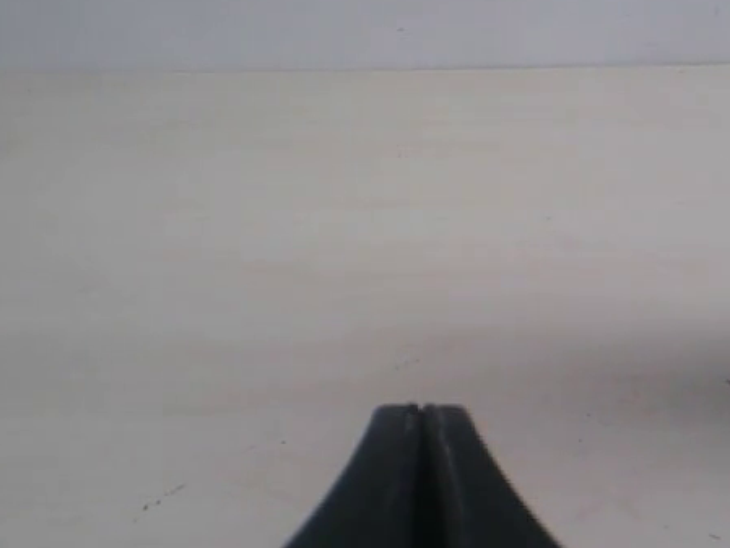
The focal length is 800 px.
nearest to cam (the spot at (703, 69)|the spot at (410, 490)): The spot at (410, 490)
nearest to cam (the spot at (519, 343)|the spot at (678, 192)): The spot at (519, 343)
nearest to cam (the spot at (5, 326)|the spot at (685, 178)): The spot at (5, 326)
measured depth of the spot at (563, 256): 0.443 meters
